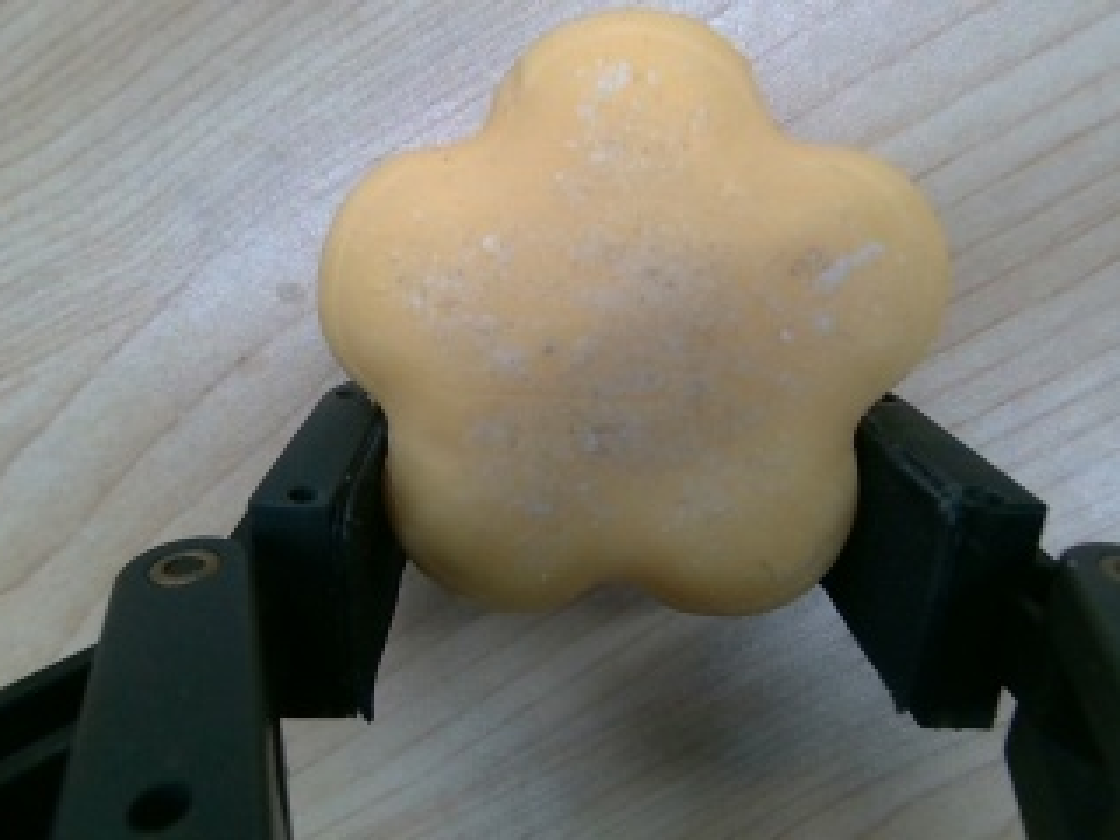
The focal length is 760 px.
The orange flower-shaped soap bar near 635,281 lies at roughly 6.3 centimeters from the camera.
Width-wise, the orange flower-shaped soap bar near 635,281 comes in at 5.3 centimeters.
